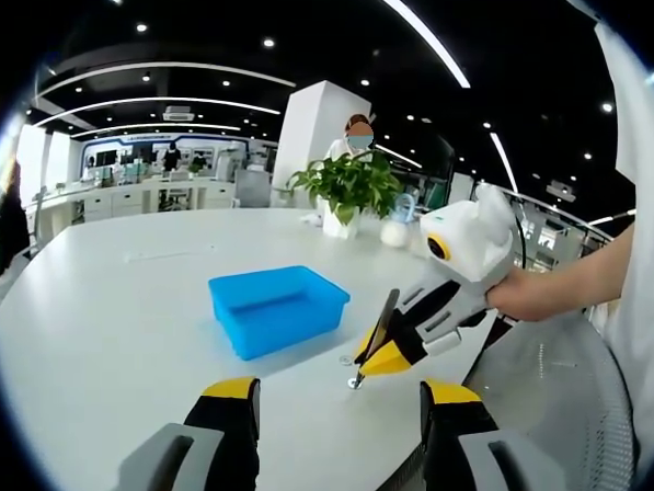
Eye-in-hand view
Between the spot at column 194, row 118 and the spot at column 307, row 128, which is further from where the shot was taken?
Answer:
the spot at column 194, row 118
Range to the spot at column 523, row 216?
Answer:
approximately 150in
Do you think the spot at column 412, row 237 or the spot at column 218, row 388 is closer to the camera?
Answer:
the spot at column 218, row 388
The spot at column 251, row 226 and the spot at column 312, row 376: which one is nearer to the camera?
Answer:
the spot at column 312, row 376
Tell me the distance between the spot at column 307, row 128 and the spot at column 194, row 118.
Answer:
approximately 116in
